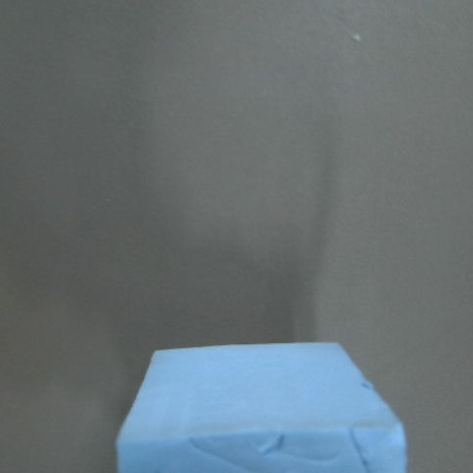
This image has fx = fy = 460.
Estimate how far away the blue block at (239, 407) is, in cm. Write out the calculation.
Actual size ~ 6.4 cm
Opposite edges: (131, 407), (389, 407)
Size in the image = 389 - 131 = 258 px
Depth = focal length * actual size / size in the image = 460 * 6.4 / 258 = 11.4 cm
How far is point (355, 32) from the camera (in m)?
0.194
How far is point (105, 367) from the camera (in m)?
0.189
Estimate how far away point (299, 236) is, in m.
0.193
